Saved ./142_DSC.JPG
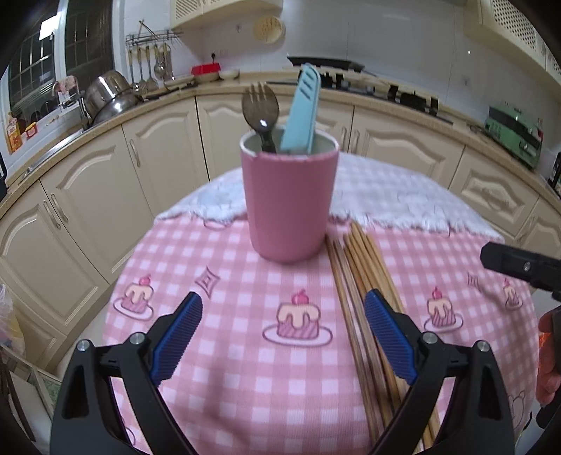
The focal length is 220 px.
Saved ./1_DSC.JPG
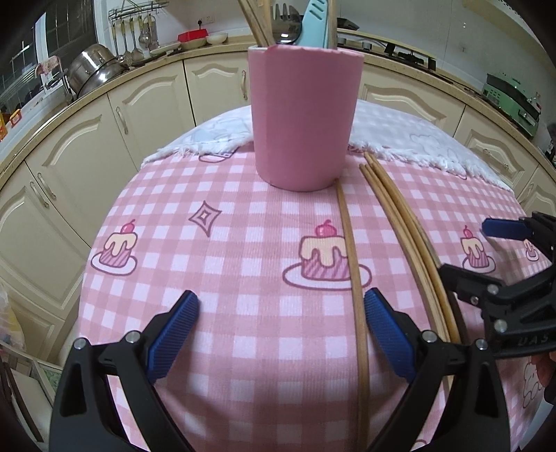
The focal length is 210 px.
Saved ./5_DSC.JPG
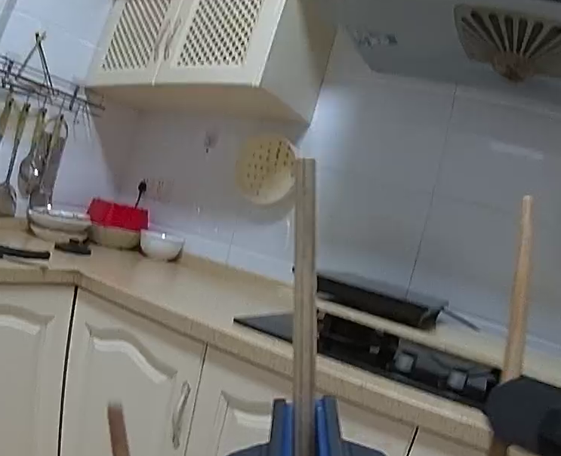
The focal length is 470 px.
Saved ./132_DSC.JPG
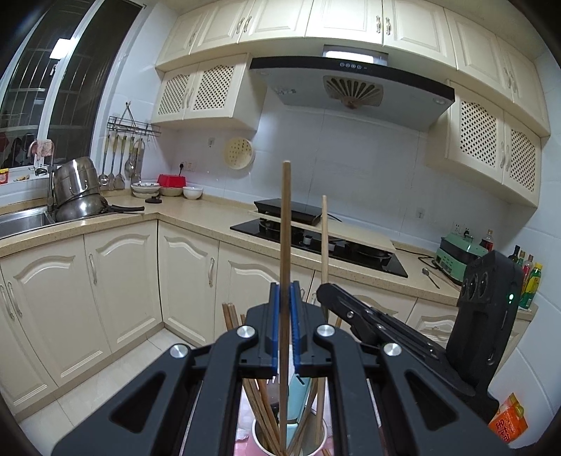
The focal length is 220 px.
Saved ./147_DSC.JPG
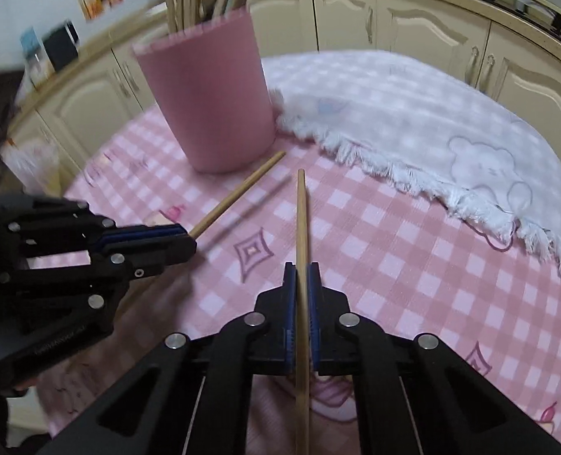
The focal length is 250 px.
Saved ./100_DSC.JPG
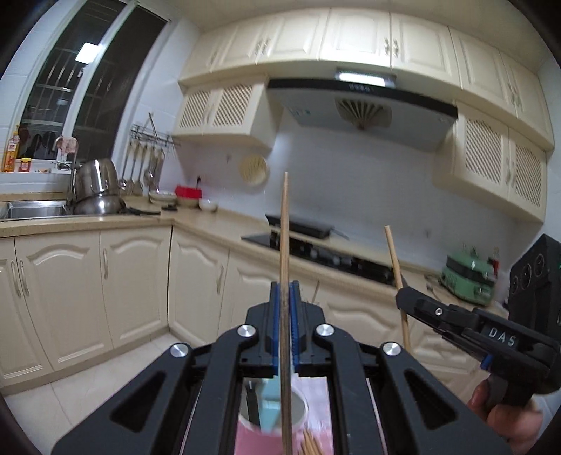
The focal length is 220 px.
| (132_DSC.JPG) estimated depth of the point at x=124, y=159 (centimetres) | 114.0 |
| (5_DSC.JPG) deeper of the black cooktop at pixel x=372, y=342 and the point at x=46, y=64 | point at x=46, y=64 |
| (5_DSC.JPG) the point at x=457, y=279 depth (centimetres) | 118.4 |
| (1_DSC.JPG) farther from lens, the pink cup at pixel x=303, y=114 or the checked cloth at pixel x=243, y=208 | checked cloth |
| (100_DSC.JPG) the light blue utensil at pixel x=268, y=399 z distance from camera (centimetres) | 19.7 |
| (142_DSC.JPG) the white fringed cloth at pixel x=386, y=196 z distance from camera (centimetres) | 29.2 |
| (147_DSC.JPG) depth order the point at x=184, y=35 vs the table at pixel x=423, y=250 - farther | table at pixel x=423, y=250 |
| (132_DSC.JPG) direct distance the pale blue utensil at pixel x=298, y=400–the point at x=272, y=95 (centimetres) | 153.9 |
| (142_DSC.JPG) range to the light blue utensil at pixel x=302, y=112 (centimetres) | 18.0 |
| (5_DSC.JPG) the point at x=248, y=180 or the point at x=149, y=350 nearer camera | point at x=149, y=350 |
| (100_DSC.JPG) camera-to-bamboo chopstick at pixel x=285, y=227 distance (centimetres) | 15.3 |
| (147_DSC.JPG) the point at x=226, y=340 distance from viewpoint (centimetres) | 7.3 |
